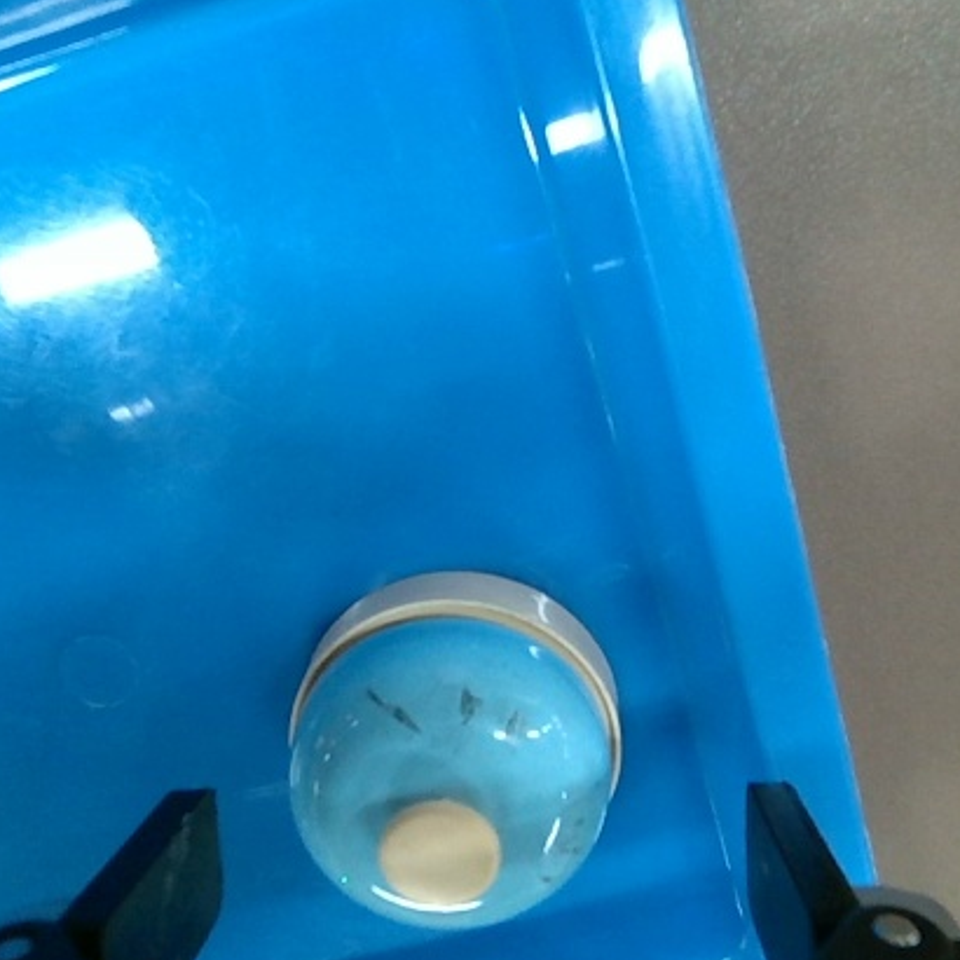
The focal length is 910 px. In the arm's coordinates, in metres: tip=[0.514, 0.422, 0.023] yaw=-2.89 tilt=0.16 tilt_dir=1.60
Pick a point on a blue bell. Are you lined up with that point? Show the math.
Blue bell: at (453, 752)
Where the gripper would land: (482, 804)
Error right in the image ≈ -0.002 m
Error up in the image ≈ 0.019 m
Image right, in the arm's axes = (cos(yaw), sin(yaw)) = (cos(-2.89), sin(-2.89)) = (-0.969, -0.249)
Image up, in the arm's axes = (-sin(yaw), cos(yaw)) = (0.249, -0.969)
Move = error right * image right + error up * image up = -0.002 * (-0.969, -0.249) + 0.019 * (0.249, -0.969) = (0.007, -0.018) m
Target = tip + move = (0.514, 0.422) + (0.007, -0.018) = (0.521, 0.404) m
Length of the move = sqrt(0.007^2 + (-0.018)^2) = 0.019 m
Lined up (within 0.02 m)? 0.019 < 0.02, so yes
